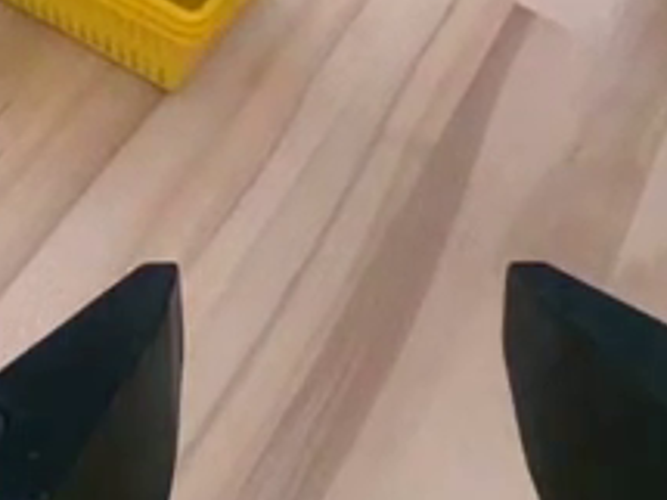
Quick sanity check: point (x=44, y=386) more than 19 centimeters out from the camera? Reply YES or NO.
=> NO
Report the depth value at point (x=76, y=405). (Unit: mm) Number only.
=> 72
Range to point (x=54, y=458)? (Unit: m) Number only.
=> 0.065
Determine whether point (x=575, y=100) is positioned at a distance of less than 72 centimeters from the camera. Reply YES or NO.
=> YES
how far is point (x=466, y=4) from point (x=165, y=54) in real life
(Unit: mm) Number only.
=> 173
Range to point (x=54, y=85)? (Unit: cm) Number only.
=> 43.9
